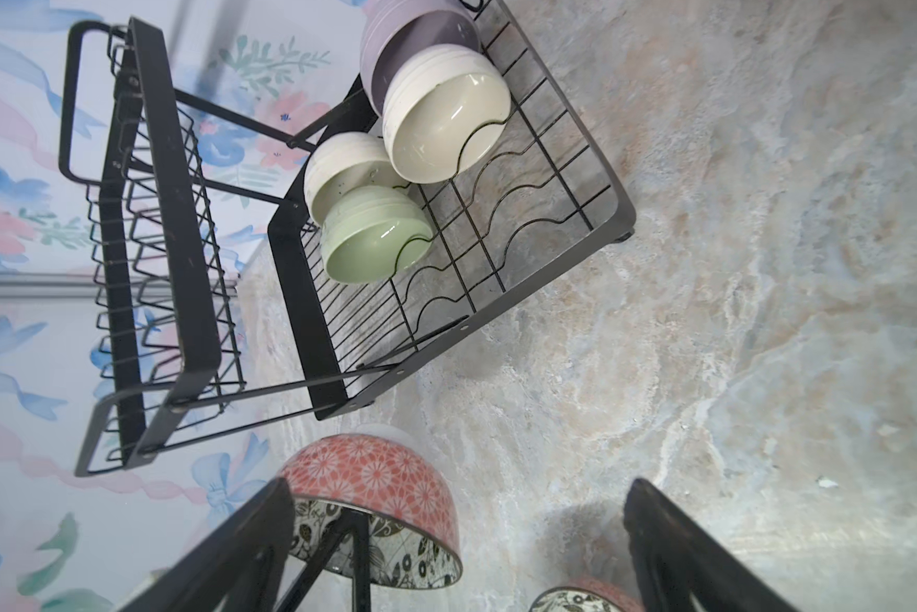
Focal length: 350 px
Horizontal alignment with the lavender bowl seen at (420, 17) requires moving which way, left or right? Left
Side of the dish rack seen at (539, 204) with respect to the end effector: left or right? Right
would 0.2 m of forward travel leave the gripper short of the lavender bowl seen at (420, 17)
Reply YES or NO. YES
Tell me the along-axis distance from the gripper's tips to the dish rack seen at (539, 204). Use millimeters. Roughly 277 mm
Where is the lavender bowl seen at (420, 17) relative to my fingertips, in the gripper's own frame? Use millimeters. Left by 39 mm / up by 153 mm / forward by 297 mm
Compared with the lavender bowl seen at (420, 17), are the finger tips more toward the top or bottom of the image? Bottom
